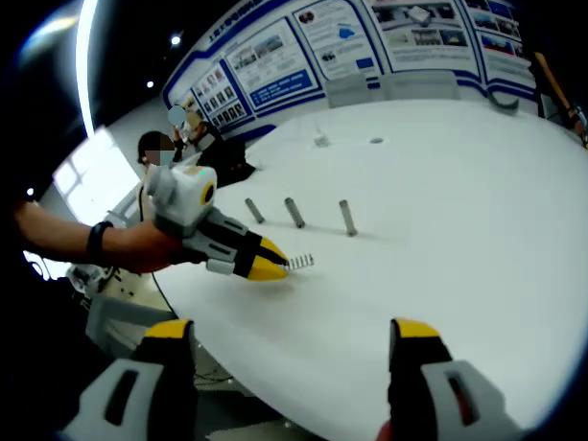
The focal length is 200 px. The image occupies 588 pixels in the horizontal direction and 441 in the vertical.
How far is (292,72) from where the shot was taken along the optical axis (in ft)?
6.352

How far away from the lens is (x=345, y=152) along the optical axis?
49.8 centimetres

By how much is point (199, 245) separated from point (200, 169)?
8.4 centimetres

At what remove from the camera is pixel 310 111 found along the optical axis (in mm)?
2274

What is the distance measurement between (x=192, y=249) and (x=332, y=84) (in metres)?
2.115

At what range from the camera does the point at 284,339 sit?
20.1cm

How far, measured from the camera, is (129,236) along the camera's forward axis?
0.185 m

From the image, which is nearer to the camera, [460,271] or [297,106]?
[460,271]

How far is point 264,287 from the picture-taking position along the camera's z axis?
0.898 ft

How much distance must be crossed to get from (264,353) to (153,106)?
5101 millimetres

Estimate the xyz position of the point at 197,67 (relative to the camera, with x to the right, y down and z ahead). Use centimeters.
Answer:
(-160.3, -258.1, 234.9)

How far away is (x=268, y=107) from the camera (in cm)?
250.8

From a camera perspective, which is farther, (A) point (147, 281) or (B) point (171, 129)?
(B) point (171, 129)

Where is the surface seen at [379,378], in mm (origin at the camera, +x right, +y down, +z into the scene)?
(79, 144, 131)

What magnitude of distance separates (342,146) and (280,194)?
24.1 centimetres

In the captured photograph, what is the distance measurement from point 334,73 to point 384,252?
2242mm

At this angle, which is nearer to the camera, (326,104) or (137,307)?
(137,307)

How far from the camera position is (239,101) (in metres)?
2.608

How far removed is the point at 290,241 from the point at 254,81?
2773mm

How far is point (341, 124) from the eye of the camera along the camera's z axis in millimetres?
722

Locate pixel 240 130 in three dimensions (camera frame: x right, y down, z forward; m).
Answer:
(-0.903, -1.524, 3.090)

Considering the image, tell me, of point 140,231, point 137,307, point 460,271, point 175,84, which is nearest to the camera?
point 460,271

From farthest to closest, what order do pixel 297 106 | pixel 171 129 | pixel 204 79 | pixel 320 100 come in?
pixel 171 129 > pixel 204 79 > pixel 297 106 > pixel 320 100
